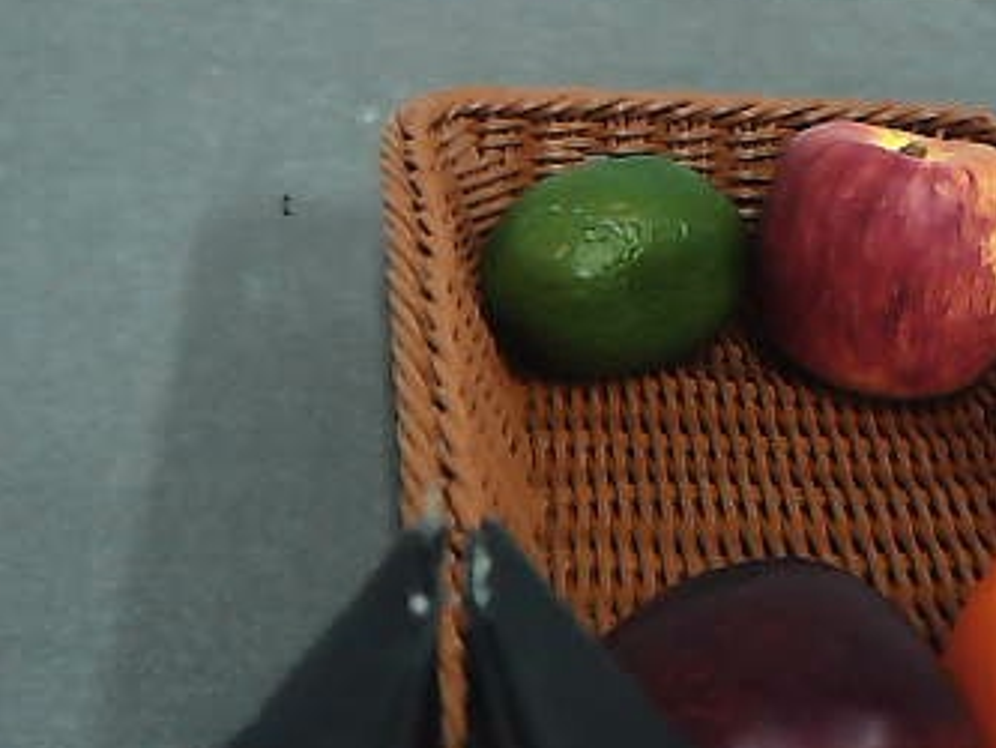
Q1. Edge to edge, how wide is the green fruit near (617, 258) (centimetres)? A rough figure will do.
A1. I'd say 7 cm.

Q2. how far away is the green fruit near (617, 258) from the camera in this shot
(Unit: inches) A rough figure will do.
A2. Roughly 13 in from the viewpoint.

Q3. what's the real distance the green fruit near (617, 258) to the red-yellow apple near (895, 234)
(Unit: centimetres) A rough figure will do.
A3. It's about 7 cm.

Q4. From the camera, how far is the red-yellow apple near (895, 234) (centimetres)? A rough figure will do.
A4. It's roughly 34 cm from the lens.

